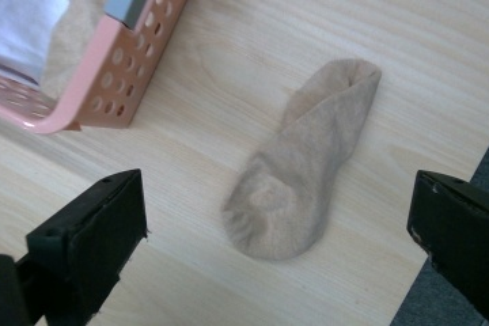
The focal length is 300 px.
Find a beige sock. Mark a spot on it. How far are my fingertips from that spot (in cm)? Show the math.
Where the fingertips would meet: pixel (274, 180), depth: about 11.2 cm
Beige sock: pixel (300, 162), depth: about 19.4 cm
Forward = object depth - fingertip depth = 19.4 - 11.2 = 8.2 cm
Right of the fingertips: about 2.4 cm
Down from the fingertips: about -0.7 cm
Straight-line distance = sqrt(forward^2 + right^2 + down^2) = sqrt(8.2^2 + 2.4^2 + (-0.7)^2) = 8.6 cm
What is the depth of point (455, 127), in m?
0.20
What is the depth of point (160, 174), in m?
0.22
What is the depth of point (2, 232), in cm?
23.4
